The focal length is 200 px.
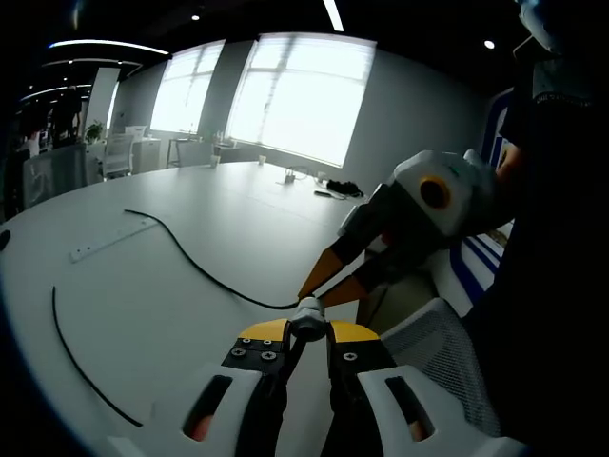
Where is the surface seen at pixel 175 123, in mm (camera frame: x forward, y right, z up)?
(2949, -2622, 2128)

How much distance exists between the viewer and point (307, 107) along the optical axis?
2330 millimetres

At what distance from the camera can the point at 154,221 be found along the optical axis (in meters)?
0.477

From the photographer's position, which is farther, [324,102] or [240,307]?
[324,102]

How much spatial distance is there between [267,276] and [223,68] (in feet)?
12.232

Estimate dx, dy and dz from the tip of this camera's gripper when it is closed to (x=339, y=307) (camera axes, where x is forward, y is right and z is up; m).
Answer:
(0.288, 0.064, -0.104)

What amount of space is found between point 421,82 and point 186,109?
152.83 inches

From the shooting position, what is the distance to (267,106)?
247.3 cm

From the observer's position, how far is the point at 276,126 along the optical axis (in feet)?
8.322

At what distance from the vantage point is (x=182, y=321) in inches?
10.08

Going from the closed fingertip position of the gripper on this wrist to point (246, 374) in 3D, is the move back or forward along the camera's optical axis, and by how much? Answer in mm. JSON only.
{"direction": "back", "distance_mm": 58}

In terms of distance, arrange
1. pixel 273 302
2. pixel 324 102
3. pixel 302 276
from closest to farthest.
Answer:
pixel 273 302
pixel 302 276
pixel 324 102

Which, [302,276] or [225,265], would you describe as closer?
[225,265]

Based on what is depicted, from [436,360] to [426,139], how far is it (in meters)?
2.502

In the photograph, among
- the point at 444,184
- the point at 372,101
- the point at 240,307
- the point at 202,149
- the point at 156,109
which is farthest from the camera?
the point at 156,109

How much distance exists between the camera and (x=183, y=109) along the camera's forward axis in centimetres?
281.7

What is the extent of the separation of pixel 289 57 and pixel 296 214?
2.789 metres

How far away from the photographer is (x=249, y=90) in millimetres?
2468

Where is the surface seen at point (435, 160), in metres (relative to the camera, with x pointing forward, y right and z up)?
(0.123, 0.096, 0.053)

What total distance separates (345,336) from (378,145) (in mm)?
2482

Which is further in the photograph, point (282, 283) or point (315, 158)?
point (315, 158)

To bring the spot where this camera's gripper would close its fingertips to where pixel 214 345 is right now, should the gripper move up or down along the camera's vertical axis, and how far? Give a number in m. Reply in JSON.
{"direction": "down", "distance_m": 0.113}

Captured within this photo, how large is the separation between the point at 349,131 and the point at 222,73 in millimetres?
2435

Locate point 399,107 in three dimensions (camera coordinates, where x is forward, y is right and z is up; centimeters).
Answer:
(192.7, 110.9, 149.5)

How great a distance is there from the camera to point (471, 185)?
0.378 feet

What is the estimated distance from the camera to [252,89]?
8.049ft

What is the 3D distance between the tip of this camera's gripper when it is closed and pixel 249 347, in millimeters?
48
